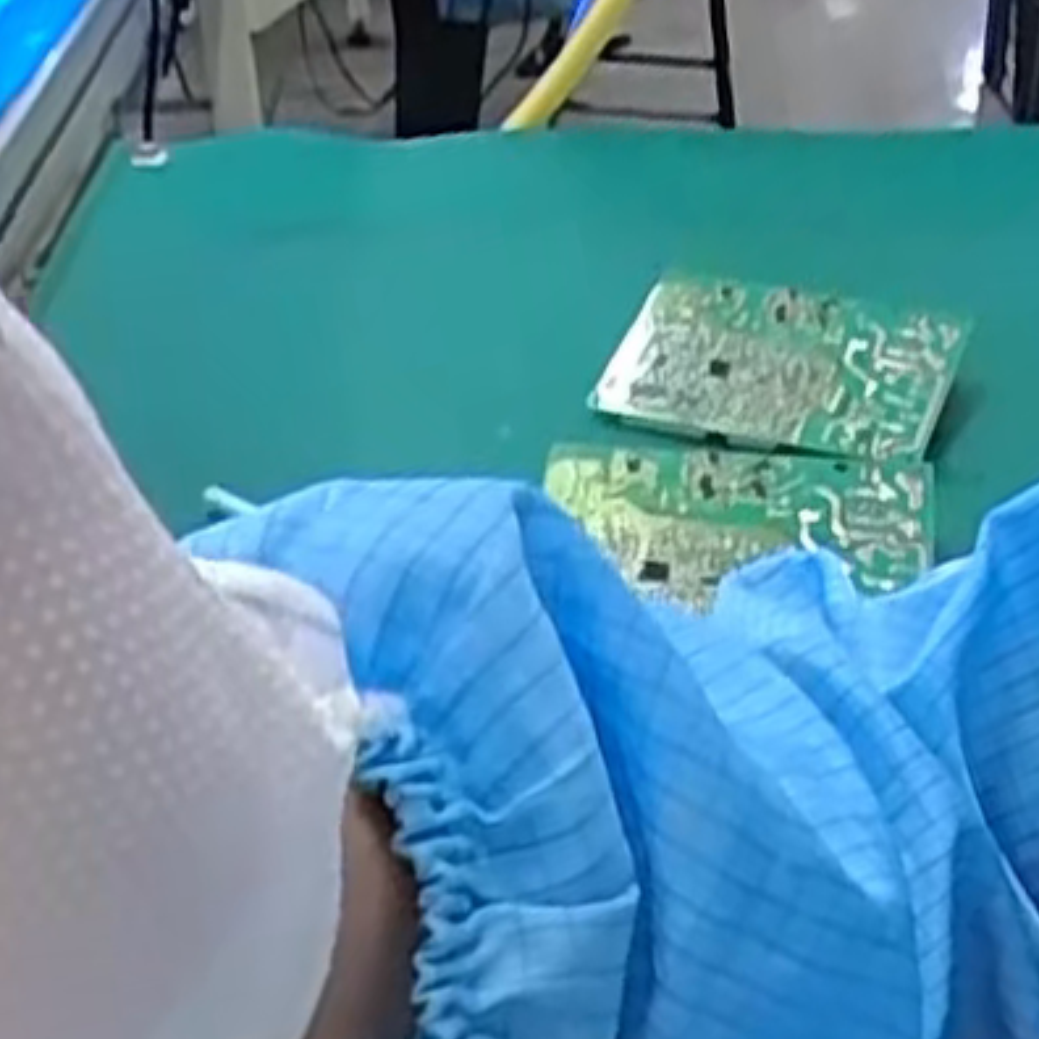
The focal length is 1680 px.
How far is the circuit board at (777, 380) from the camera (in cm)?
71.4
